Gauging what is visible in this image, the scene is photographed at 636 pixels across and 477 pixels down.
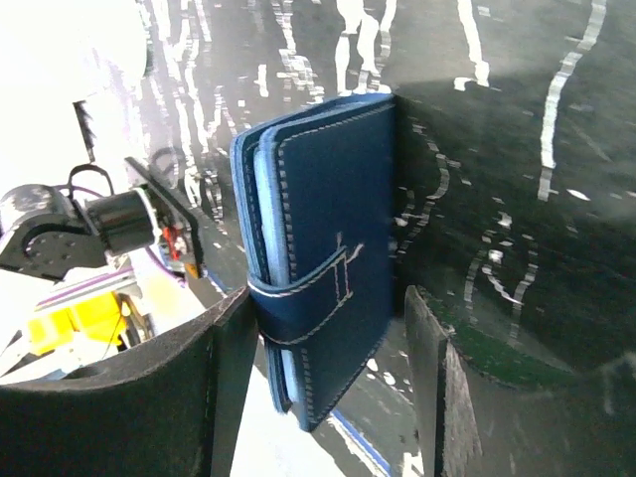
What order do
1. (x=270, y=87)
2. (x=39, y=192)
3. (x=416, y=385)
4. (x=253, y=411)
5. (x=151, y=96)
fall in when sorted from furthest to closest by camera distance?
(x=253, y=411)
(x=39, y=192)
(x=151, y=96)
(x=270, y=87)
(x=416, y=385)

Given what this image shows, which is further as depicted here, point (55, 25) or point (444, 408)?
point (55, 25)

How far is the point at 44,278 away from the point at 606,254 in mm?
451

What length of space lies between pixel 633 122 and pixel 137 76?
401 mm

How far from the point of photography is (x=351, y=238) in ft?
0.499

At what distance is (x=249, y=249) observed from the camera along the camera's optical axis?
0.431 ft

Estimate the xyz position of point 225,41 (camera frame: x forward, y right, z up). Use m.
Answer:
(0.250, -0.052, 0.112)

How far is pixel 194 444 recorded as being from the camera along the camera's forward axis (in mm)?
88

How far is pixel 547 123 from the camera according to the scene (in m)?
0.115

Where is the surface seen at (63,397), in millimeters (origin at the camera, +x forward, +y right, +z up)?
(49, -28, -17)

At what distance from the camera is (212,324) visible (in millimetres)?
105

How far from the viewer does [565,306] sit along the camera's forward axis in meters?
0.128

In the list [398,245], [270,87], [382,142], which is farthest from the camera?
[270,87]

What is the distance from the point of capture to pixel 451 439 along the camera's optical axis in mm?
83

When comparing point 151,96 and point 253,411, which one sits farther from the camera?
point 253,411

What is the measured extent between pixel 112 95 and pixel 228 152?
0.924 feet

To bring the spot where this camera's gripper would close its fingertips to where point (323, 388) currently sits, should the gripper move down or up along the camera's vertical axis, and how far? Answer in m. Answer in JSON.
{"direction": "down", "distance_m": 0.034}

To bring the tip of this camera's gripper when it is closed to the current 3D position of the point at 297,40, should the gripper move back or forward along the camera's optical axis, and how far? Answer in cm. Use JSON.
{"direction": "forward", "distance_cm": 4.6}

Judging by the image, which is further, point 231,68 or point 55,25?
point 55,25

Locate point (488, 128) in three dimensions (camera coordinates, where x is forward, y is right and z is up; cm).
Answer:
(13.1, 5.3, 3.4)

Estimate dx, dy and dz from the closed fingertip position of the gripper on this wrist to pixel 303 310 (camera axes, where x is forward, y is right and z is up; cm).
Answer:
(-1.4, -0.9, -0.3)

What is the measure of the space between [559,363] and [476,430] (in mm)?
87

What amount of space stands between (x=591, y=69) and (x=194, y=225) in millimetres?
358

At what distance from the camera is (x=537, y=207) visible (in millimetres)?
125

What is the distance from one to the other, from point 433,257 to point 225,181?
191 mm

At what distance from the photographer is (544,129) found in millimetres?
116

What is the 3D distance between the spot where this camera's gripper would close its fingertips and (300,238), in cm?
2.9
